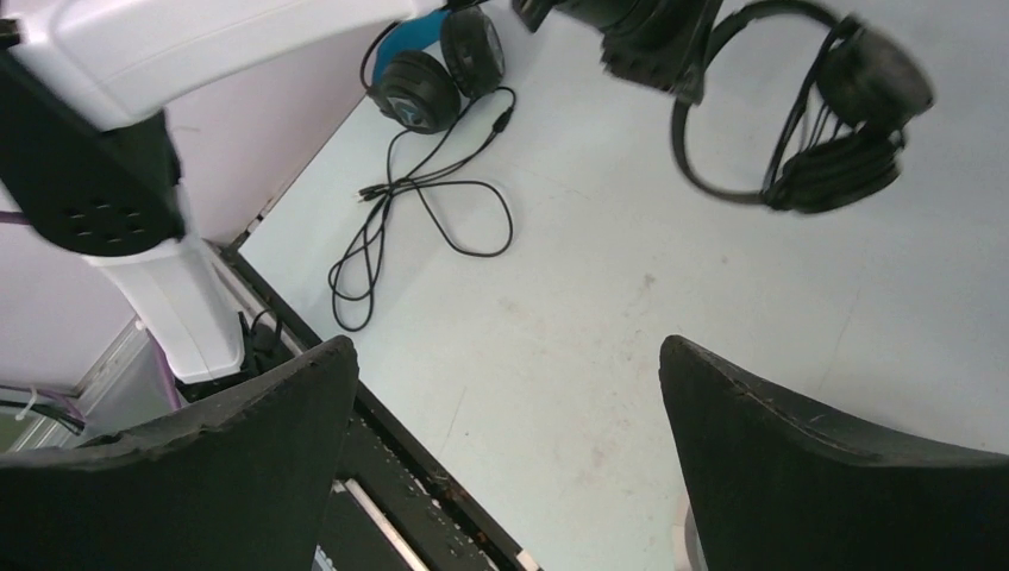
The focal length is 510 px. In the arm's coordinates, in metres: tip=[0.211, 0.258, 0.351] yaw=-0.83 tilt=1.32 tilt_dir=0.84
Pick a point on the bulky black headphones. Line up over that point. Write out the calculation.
Bulky black headphones: pixel (873, 88)
Going straight down, the gripper lands at: (653, 454)
Gap right in the picture ≈ 0.170 m
Gap up in the picture ≈ 0.182 m
Picture right, in the arm's axes = (cos(yaw), sin(yaw)) = (cos(-0.83), sin(-0.83)) = (0.675, -0.738)
Picture up, in the arm's axes = (-sin(yaw), cos(yaw)) = (0.738, 0.675)
Move = gap right × picture right + gap up × picture up = 0.170 × (0.675, -0.738) + 0.182 × (0.738, 0.675) = (0.249, -0.003) m
Goal = tip + move = (0.211, 0.258) + (0.249, -0.003) = (0.460, 0.255) m
Distance to move = √(0.249² + (-0.003)²) = 0.249 m
Lined up before moving (within 0.02 m)? 0.249 ≥ 0.02, so no
